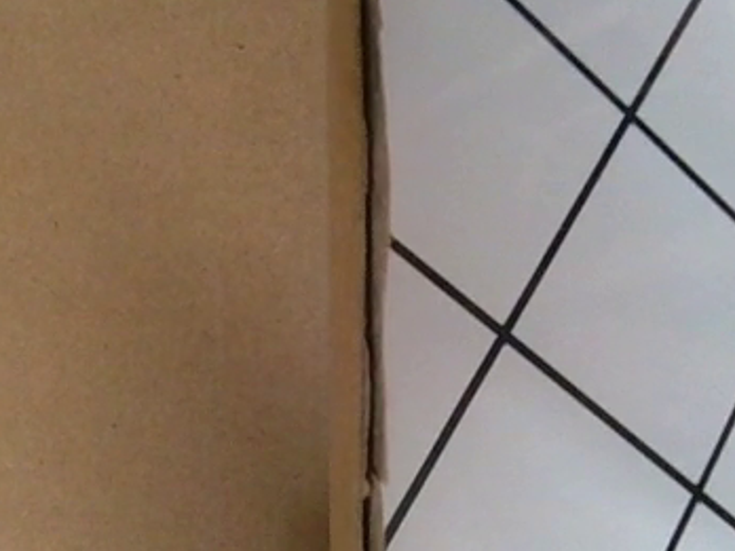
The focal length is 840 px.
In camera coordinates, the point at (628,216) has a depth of 310 millimeters.
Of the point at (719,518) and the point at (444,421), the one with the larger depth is the point at (719,518).
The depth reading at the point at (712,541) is 305 millimeters.
